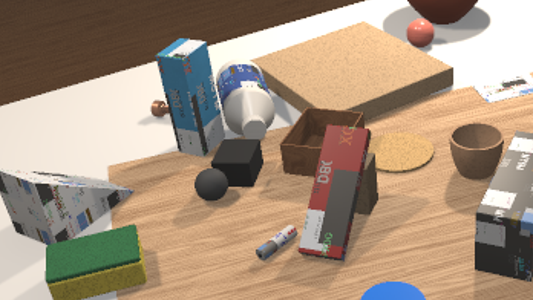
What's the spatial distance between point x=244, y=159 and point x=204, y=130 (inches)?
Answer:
3.8
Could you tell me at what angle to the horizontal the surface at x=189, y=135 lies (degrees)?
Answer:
90
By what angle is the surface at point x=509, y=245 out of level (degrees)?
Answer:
90
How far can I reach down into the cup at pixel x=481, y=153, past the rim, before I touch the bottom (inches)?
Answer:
1.7
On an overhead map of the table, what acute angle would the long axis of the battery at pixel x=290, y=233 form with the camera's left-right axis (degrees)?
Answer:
45
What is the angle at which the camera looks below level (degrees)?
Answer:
31
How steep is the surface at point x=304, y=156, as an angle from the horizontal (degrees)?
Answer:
90
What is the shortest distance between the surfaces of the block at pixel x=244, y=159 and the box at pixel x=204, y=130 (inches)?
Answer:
1.4
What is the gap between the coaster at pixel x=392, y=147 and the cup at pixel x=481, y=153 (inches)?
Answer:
1.3
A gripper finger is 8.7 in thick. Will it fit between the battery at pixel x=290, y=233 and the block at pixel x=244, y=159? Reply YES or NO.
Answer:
NO.
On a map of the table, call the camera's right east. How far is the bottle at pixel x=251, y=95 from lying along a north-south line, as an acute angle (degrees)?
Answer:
4
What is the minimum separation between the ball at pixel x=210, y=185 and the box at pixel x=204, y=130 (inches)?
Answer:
3.0
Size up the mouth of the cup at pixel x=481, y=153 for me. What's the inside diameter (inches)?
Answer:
2.2
